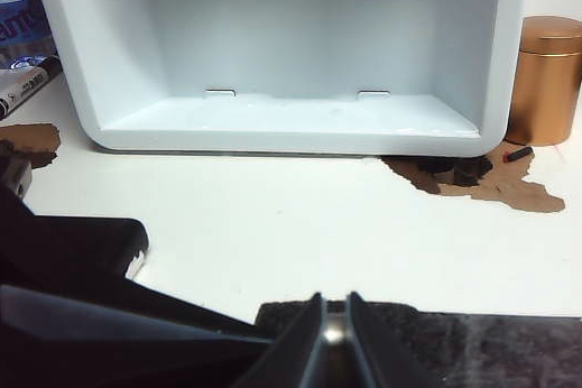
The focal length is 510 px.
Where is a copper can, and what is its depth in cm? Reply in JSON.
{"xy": [546, 76], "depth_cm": 27.7}
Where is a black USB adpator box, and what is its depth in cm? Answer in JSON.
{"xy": [79, 238], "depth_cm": 21.7}
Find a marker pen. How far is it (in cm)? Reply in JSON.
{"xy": [22, 89], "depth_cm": 41.7}
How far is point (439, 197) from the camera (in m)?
0.264
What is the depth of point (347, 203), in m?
0.266
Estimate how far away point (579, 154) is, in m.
0.296
